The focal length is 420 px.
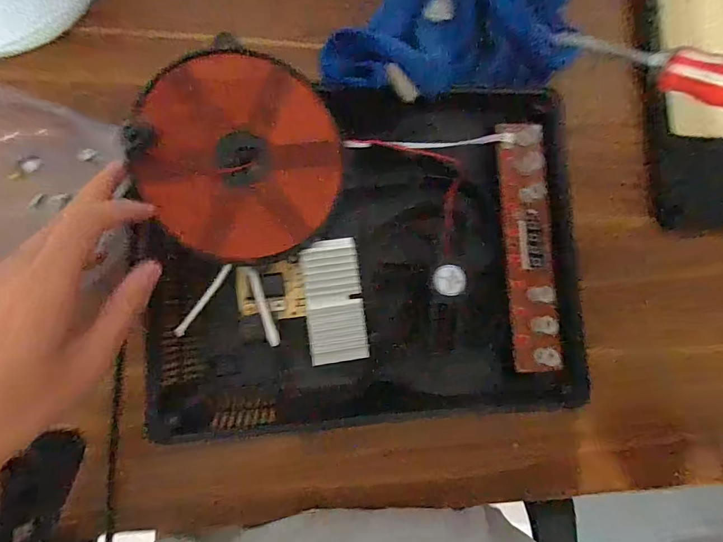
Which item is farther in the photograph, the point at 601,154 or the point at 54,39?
the point at 601,154

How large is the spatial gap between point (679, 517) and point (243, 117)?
0.600m

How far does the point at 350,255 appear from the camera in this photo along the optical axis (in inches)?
13.69

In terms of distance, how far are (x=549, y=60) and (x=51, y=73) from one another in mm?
427

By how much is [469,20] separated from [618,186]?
22.6cm

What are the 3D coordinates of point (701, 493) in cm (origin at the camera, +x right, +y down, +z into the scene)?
(36.3, 23.8, 44.7)

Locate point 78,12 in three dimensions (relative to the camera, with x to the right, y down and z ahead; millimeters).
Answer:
(-242, -221, 358)

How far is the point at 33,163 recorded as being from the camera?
34.6 cm

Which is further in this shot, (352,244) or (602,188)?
(602,188)

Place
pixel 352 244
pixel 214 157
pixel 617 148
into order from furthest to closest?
pixel 617 148 > pixel 352 244 > pixel 214 157

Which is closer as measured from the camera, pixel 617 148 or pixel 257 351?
pixel 257 351

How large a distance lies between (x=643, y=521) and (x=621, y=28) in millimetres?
557

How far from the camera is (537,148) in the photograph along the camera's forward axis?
13.91 inches

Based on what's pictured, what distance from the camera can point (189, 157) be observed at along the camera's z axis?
1.003 feet

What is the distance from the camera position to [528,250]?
1.131ft

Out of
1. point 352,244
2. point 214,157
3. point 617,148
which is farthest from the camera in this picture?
point 617,148

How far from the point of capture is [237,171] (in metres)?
0.323

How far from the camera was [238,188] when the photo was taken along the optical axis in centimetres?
32.5

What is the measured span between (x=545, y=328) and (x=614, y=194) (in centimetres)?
19.7

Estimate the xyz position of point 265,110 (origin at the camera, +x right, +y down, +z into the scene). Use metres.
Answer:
(-0.073, -0.123, 0.320)

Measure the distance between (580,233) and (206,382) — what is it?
16.00 inches

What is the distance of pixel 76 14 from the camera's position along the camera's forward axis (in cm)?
35.7

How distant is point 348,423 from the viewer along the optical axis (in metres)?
0.346
